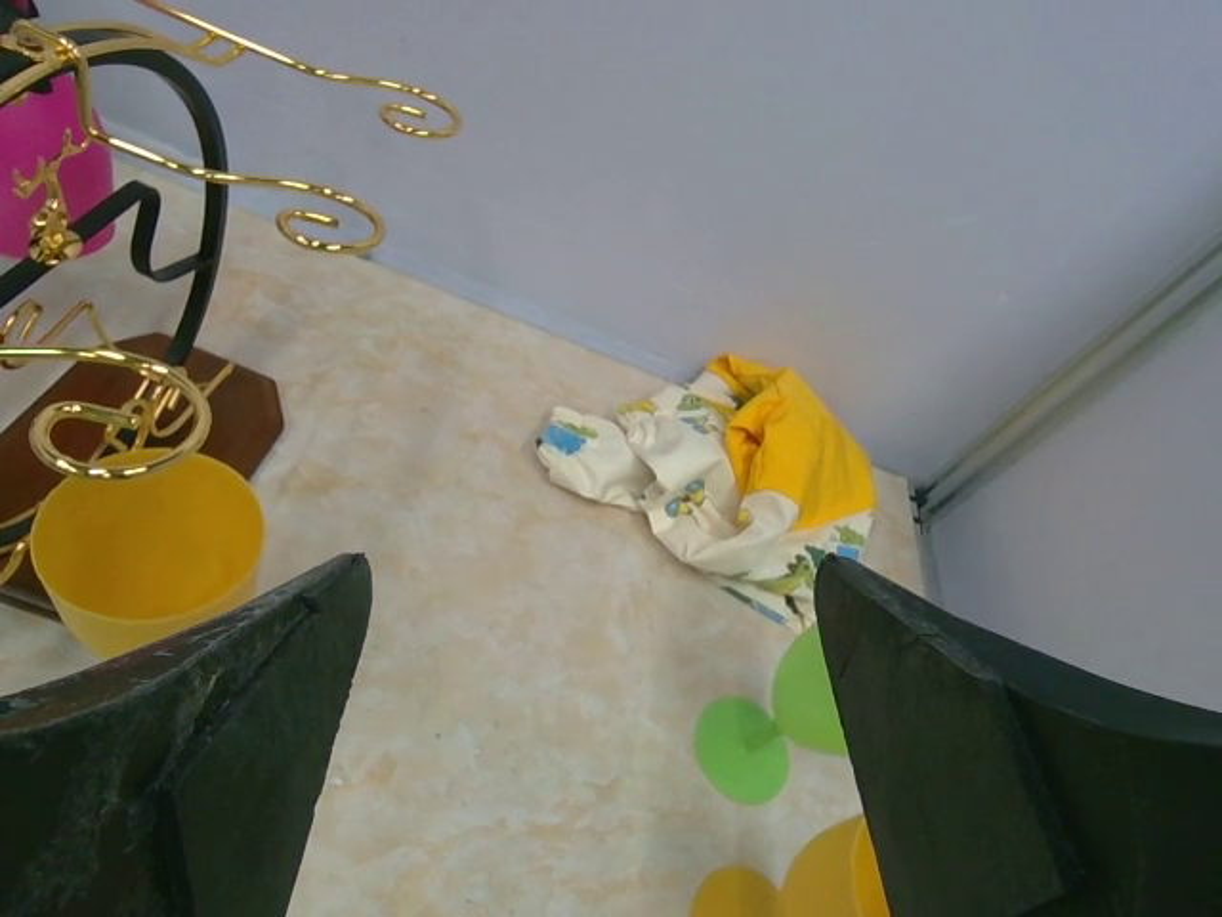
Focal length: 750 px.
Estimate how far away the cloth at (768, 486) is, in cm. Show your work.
Real span: about 23.0 cm
Endpoints: (635, 403), (862, 545)
Apparent span = sqrt((862 - 635)^2 + (545 - 403)^2) = 268 px
Distance = focal length * real span / apparent span = 750 * 23.0 / 268 = 64.4 cm
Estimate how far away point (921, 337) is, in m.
0.70
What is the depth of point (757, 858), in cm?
49.0
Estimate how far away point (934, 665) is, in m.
0.10
